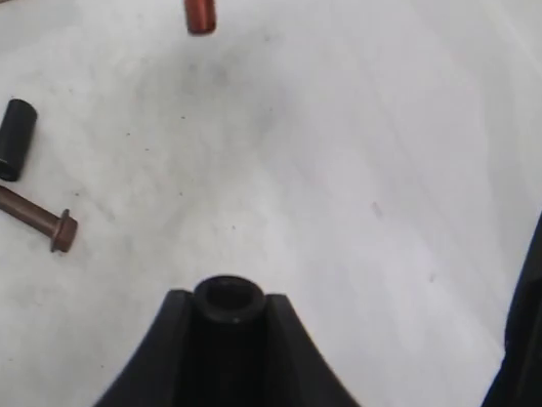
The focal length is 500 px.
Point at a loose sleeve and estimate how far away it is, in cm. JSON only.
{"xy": [11, 139], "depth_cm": 25.7}
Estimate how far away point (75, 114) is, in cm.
29.4
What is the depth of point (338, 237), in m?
0.345
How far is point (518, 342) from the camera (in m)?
0.376
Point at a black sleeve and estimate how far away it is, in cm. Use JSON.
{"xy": [227, 314], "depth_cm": 10.0}
